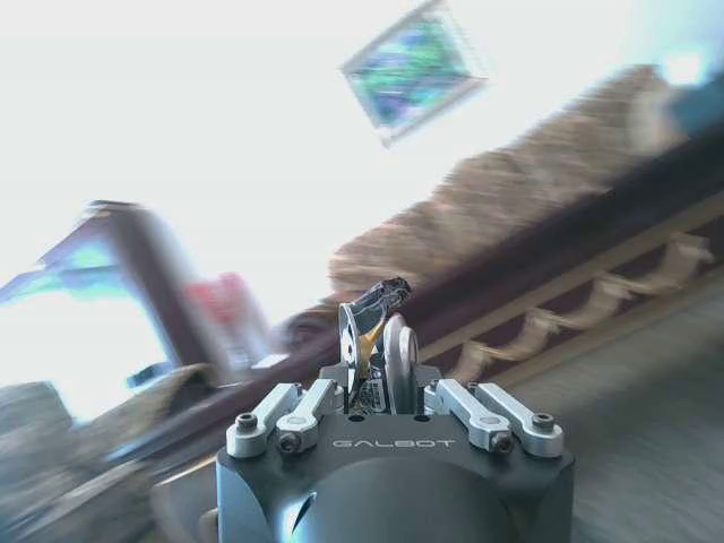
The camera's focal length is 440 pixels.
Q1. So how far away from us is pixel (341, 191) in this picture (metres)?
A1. 2.185

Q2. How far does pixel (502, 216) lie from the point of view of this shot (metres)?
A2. 1.757

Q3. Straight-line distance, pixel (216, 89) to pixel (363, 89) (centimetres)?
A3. 74.7

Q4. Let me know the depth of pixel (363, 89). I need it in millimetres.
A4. 2073

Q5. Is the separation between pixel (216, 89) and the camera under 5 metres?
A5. yes

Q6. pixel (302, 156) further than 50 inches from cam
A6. yes

